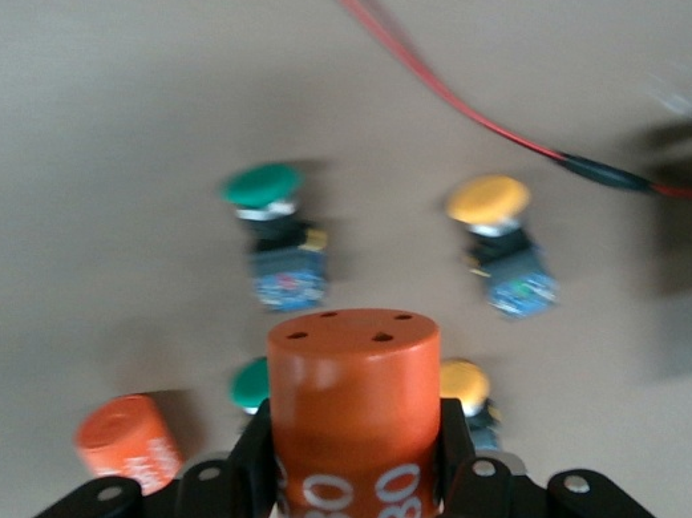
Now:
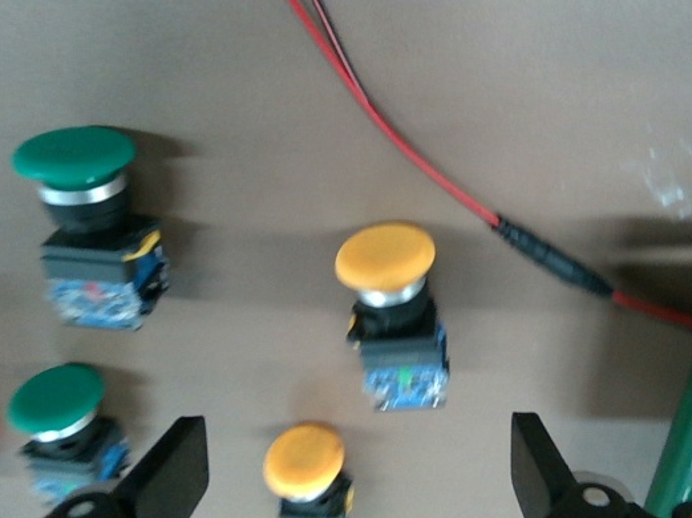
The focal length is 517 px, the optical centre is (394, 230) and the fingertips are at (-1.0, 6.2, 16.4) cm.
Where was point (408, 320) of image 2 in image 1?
[514, 242]
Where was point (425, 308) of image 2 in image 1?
[522, 234]
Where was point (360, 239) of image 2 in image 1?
[465, 193]
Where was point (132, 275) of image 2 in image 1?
[313, 264]
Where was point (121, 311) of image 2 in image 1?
[309, 292]
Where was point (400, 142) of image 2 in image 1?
[477, 117]
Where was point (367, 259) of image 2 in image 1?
[476, 203]
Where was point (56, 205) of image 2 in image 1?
[258, 220]
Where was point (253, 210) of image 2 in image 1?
[383, 197]
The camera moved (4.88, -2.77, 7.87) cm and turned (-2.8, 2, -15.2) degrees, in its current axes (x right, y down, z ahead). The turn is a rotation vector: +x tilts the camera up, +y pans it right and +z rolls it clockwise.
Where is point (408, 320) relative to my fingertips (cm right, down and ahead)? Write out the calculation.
In image 1: (514, 242)
Lens distortion: small
Without the rotation = (514, 242) rotated by (2.8, -2, 15.2) degrees = (491, 245)
Disparity in x = 491 - 408 = 83 px
Pixels from centre = 491 - 394 = 97 px
Depth = (focal length * move right - pixels from centre * move ahead) / disparity = (517 * 4.88 - 97 * 7.87) / 83 = (2522.96 - 763.39) / 83 = 1759.57 / 83 = 21.2 cm
Right of the camera = (x - centre x) * depth / focal length = (408 - 394) * 21.2 / 517 = 0.6 cm
Down from the camera = (y - centre y) * depth / focal length = (320 - 230) * 21.2 / 517 = 3.7 cm
From the fingertips = (right, down, depth) - fingertips = (0.6, 3.7, 21.2) - (-1.0, 6.2, 16.4) = (1.6, -2.5, 4.8) cm
Between the fingers? no
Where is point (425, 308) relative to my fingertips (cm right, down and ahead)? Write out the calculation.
In image 1: (522, 234)
Lens distortion: small
Without the rotation = (522, 234) rotated by (2.8, -2, 15.2) degrees = (501, 240)
Disparity in x = 501 - 425 = 76 px
Pixels from centre = 501 - 394 = 107 px
Depth = (focal length * move right - pixels from centre * move ahead) / disparity = (517 * 4.88 - 107 * 7.87) / 76 = (2522.96 - 842.09) / 76 = 1680.87 / 76 = 22.1 cm
Right of the camera = (x - centre x) * depth / focal length = (425 - 394) * 22.1 / 517 = 1.3 cm
Down from the camera = (y - centre y) * depth / focal length = (308 - 230) * 22.1 / 517 = 3.3 cm
From the fingertips = (right, down, depth) - fingertips = (1.3, 3.3, 22.1) - (-1.0, 6.2, 16.4) = (2.3, -2.9, 5.7) cm
Between the fingers? no
